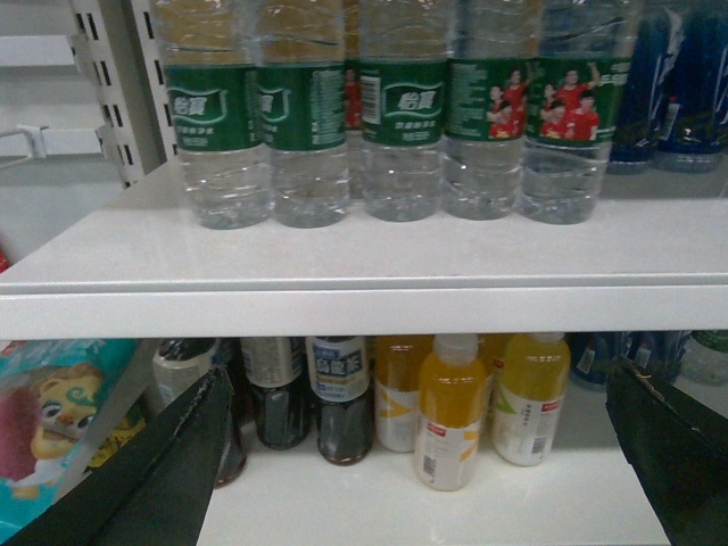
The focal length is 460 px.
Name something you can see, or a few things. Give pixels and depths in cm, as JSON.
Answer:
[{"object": "cartoon packet", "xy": [47, 427], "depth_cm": 44.9}]

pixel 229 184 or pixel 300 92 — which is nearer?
pixel 300 92

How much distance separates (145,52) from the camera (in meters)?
0.53

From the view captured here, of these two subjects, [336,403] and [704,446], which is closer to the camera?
[704,446]

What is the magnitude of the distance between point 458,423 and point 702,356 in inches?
15.96

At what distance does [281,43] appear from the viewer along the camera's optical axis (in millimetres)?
294

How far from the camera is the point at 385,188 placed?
35.7cm

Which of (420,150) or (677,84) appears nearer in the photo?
(420,150)

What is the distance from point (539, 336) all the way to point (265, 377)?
0.925 feet

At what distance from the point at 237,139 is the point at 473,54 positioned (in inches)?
6.90

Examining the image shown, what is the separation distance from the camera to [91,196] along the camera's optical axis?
61.8cm

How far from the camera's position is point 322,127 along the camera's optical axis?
31.9 cm

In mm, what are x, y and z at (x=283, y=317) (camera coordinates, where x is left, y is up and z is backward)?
(56, -21, -287)

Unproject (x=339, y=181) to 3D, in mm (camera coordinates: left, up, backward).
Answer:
(26, 79, -349)

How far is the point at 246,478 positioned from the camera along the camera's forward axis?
50.5 cm

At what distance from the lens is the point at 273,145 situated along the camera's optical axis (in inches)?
12.93

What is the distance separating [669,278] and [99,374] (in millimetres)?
561

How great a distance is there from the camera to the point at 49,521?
6.0 centimetres
